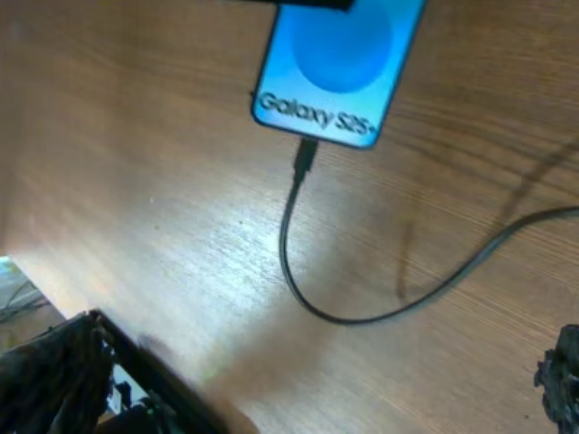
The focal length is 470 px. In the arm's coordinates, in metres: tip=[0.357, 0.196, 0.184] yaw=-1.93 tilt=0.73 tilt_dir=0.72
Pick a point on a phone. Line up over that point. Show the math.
Phone: pixel (337, 49)
Going straight down, the gripper lands at: (559, 208)
Offset right in the picture: about -0.102 m
Offset up in the picture: about 0.083 m
Picture right, in the arm's axes = (cos(yaw), sin(yaw)) = (cos(-1.93), sin(-1.93)) = (-0.352, -0.936)
Picture up, in the arm's axes = (-sin(yaw), cos(yaw)) = (0.936, -0.352)
Move = offset right * picture right + offset up * picture up = -0.102 * (-0.352, -0.936) + 0.083 * (0.936, -0.352) = (0.114, 0.066) m
Goal = tip + move = (0.357, 0.196) + (0.114, 0.066) = (0.471, 0.262) m
Distance to move = sqrt(0.114^2 + 0.066^2) = 0.132 m
Lined up before the move (within 0.02 m)? 0.132 >= 0.02, so no
